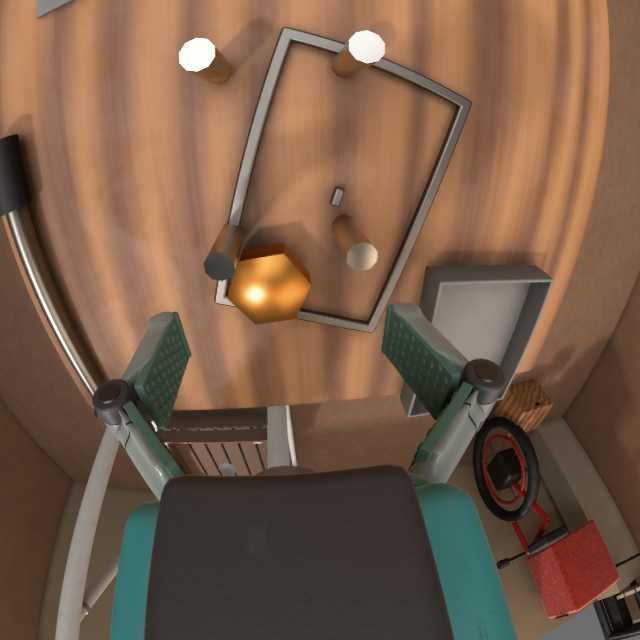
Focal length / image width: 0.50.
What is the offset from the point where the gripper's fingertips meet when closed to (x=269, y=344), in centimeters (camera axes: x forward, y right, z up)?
(10.6, -2.6, -1.6)

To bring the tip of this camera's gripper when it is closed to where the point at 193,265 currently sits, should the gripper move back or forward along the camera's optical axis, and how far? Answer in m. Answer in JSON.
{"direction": "forward", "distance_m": 0.061}

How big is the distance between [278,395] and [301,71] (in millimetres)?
247

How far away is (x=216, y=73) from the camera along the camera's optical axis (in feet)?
0.363

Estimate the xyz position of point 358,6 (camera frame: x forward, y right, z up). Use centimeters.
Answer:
(11.5, 2.1, 17.5)

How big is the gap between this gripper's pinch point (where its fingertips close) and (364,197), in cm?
10.1

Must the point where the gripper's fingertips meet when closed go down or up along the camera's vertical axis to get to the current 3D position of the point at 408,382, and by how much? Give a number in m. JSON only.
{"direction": "down", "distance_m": 0.022}

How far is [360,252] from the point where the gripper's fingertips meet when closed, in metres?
0.051

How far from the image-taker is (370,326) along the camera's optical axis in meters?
0.235

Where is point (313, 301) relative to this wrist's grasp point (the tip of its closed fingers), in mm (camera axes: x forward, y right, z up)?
(88, 8, 16)

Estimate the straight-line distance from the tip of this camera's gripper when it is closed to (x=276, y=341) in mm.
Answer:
108

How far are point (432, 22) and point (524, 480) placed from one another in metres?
1.935

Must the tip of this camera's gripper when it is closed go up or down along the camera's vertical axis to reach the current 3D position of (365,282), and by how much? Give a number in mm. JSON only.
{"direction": "up", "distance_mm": 29}

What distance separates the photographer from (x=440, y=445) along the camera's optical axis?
0.074 m

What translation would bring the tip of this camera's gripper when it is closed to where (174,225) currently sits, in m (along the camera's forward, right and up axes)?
(0.044, -0.079, 0.062)

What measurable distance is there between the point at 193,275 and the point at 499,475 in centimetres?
194.3

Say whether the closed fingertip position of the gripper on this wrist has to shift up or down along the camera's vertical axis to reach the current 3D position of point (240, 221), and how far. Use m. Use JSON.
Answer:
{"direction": "up", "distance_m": 0.062}

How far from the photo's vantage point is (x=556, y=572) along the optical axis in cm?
99.7

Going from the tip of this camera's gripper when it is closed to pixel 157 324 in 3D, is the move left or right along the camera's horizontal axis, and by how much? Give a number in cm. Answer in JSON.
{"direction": "left", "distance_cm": 5.2}

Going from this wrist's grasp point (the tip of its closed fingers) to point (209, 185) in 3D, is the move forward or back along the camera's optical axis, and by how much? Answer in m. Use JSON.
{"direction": "forward", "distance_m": 0.034}
